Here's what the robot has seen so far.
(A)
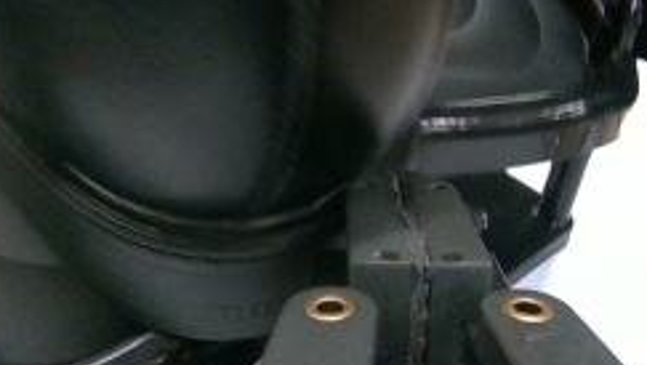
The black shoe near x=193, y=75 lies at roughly 10 cm from the camera.
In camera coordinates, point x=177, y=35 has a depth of 10 cm.
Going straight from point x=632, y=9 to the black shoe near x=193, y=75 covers 18 cm.
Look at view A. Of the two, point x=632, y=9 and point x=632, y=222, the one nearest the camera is point x=632, y=9.
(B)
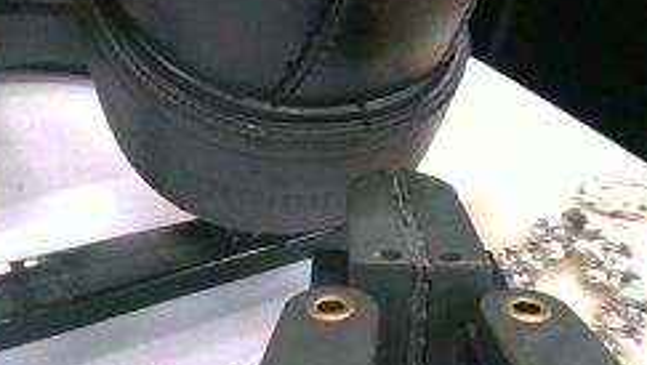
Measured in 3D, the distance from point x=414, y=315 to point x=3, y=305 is 16 cm.
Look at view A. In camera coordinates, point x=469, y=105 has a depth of 20 cm.
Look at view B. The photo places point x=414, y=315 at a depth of 9 cm.
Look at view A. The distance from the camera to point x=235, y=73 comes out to 10 cm.
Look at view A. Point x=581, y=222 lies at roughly 31 cm from the camera.
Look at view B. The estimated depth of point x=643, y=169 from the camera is 38 cm.
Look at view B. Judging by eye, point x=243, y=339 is 21 cm from the camera.
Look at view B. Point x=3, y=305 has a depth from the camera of 19 cm.
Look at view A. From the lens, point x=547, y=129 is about 20 cm away.
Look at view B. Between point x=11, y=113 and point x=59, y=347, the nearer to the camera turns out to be point x=59, y=347.
